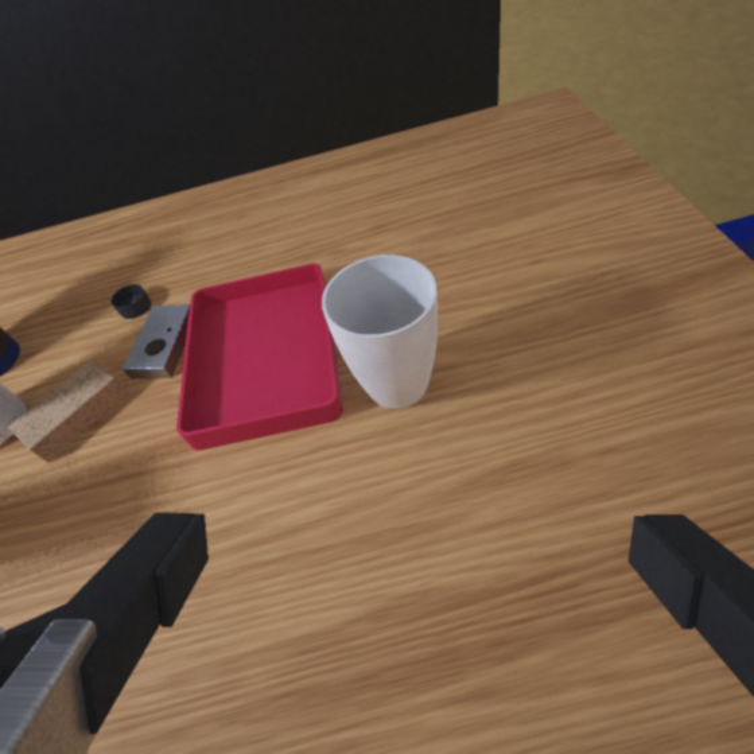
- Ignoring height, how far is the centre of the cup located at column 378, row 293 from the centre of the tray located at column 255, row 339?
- 0.12 metres
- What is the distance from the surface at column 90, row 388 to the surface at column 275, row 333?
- 0.15 metres
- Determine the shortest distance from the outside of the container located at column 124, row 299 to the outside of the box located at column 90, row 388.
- 0.07 metres
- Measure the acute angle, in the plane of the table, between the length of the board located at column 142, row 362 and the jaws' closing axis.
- 85°
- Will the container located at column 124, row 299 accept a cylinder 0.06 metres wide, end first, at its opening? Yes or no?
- no
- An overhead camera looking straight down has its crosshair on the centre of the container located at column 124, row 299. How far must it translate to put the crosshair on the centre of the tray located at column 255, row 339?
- 0.16 metres
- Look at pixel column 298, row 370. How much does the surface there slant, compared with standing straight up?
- 90°
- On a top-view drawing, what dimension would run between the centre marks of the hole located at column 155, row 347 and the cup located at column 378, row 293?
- 0.21 metres
